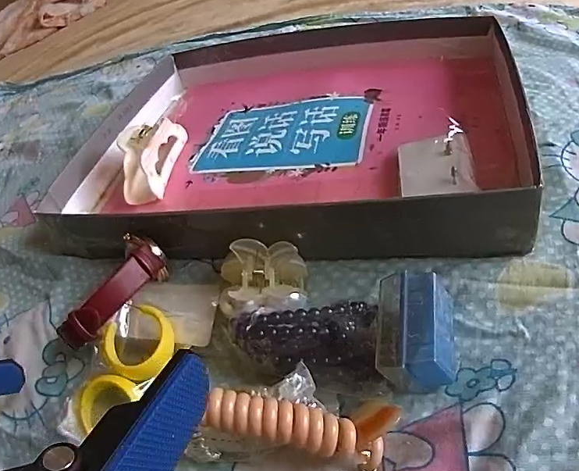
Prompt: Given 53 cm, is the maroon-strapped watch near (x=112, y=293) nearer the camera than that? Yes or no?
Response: Yes.

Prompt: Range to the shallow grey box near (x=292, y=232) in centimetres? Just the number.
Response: 23.1

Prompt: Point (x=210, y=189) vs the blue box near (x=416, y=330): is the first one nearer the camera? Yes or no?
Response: No.

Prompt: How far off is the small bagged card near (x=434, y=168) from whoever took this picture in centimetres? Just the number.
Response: 25.2

